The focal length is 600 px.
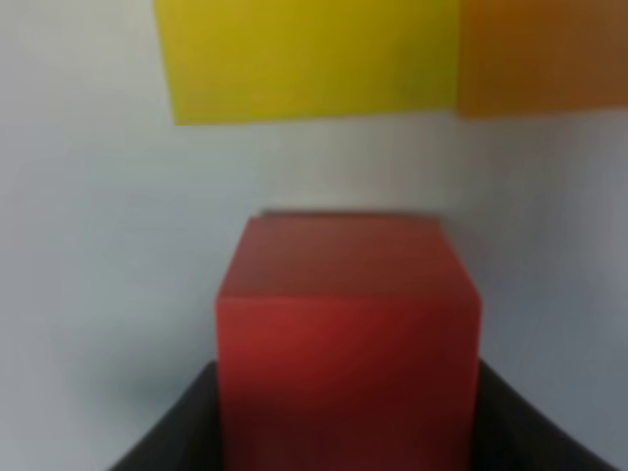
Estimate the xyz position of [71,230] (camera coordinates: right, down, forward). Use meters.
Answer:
(-0.058, -0.001, 0.144)

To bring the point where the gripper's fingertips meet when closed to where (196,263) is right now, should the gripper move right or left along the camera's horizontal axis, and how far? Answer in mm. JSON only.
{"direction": "left", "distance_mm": 32}

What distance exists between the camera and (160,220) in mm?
143

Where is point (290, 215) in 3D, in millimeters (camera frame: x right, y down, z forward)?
(-6, -5, 143)

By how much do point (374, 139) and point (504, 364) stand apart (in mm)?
71

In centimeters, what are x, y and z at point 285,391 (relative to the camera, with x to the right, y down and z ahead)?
(-0.5, 2.6, 10.1)

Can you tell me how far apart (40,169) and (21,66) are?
0.023 metres

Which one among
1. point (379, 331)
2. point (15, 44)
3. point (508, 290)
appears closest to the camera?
point (379, 331)

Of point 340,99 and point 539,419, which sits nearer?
point 539,419

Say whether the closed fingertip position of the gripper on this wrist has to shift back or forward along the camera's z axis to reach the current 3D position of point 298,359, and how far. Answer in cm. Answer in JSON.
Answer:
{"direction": "back", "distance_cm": 2.1}

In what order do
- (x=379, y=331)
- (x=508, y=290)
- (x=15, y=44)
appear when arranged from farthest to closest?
(x=508, y=290) → (x=15, y=44) → (x=379, y=331)

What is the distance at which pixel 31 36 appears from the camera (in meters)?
0.128

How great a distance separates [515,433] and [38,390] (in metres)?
0.122

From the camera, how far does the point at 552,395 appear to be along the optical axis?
4.09 inches

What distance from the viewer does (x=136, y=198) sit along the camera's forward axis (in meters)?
0.141

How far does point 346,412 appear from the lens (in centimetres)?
10.2

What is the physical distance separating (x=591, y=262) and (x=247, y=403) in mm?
94

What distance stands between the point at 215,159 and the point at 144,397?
0.056 meters

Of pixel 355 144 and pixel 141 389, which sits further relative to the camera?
pixel 355 144

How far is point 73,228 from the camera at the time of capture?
0.470ft

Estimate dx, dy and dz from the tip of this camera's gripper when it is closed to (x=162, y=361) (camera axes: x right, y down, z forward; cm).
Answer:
(-4.3, 0.3, 3.7)

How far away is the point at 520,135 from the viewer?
137mm

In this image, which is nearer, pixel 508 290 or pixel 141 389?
pixel 141 389

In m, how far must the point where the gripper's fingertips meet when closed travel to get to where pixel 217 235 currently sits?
0.047

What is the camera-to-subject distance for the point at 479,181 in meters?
0.140

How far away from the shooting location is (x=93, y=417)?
94 millimetres
